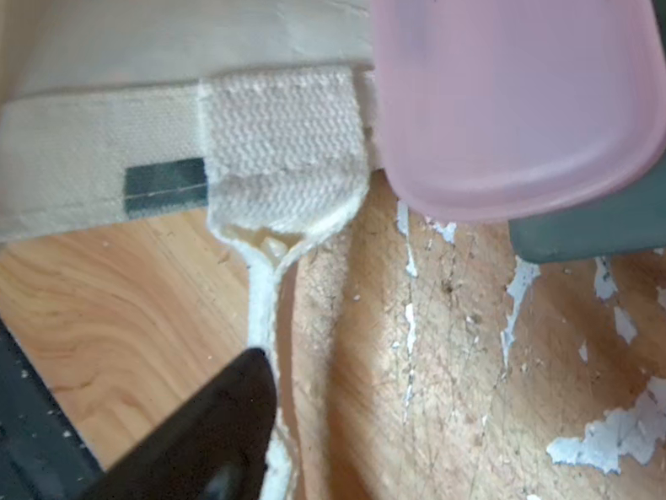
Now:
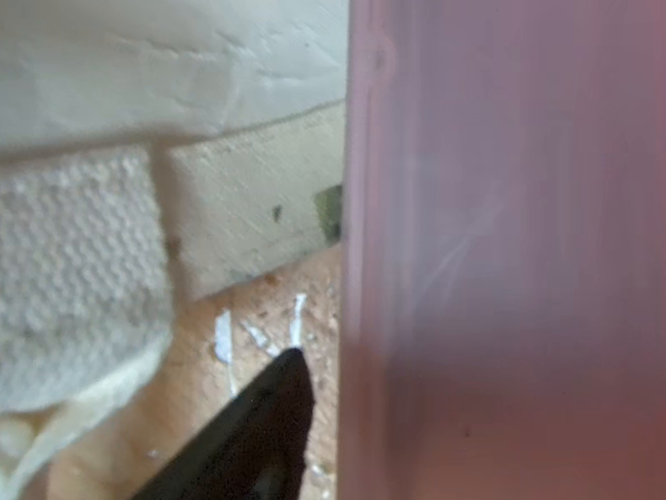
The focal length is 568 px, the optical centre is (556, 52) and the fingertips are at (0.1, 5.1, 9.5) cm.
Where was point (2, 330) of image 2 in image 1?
[272, 165]
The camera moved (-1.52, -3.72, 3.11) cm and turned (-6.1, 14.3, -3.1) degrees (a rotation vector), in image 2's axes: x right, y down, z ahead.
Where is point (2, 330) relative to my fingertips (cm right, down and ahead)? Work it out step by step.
Match in image 1: (272, 165)
Lens distortion: small
Without the rotation = (272, 165) rotated by (6.1, -14.3, 3.1) degrees = (66, 95)
Parallax in y = 95 - 330 = -235 px
Pixels from centre = 95 - 52 = 43 px
Depth = (focal length * move down - pixels from centre * move ahead) / parallax = (568 * (-3.72) - 43 * 3.11) / (-235) = (-2112.96 - 133.73) / (-235) = -2246.69 / (-235) = 9.6 cm
Right of the camera: about -9.4 cm
Down from the camera: about 4.4 cm
Offset = (right, down, depth) - fingertips = (-9.4, 4.4, 9.6) - (0.1, 5.1, 9.5) = (-9.5, -0.7, 0.1) cm
Would closing now pinch that exact spot? no
